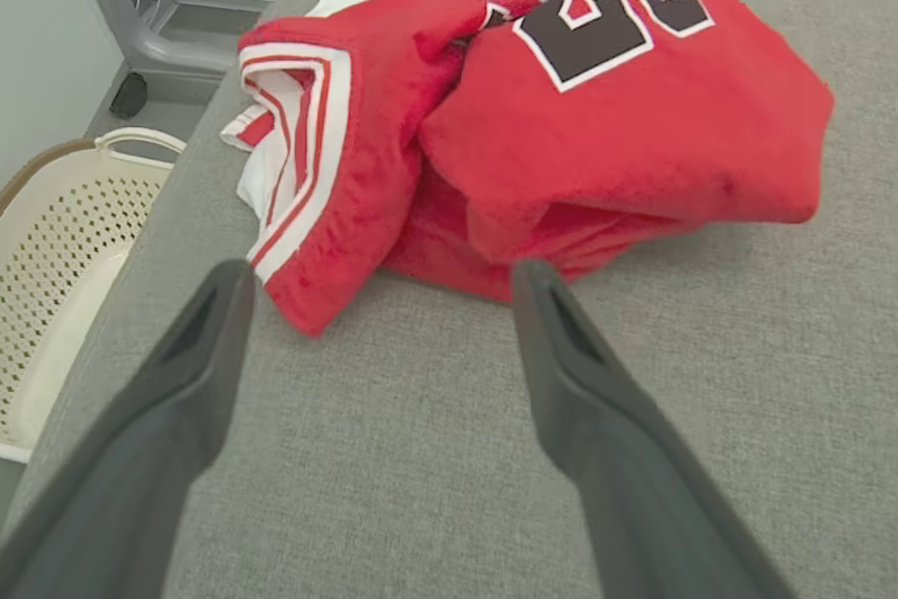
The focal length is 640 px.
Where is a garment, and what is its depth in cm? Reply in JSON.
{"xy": [552, 109], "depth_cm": 22.2}
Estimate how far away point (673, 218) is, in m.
0.247
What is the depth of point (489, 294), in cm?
27.3
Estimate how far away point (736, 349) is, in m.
0.257
